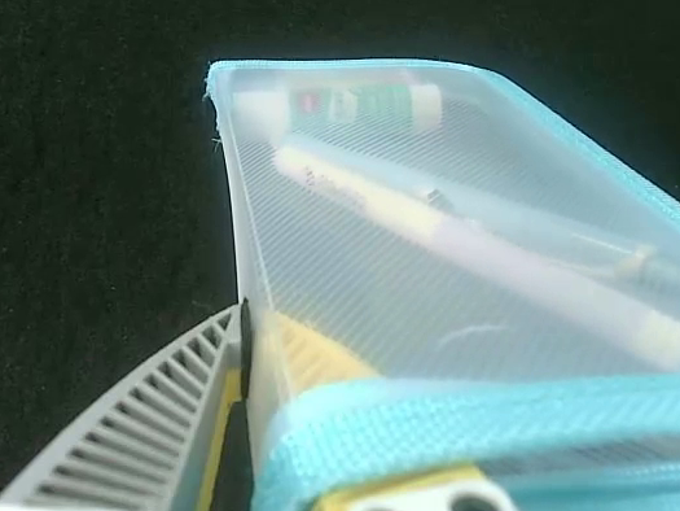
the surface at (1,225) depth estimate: 24 cm
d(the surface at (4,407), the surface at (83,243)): 7 cm
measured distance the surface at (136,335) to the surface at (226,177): 8 cm
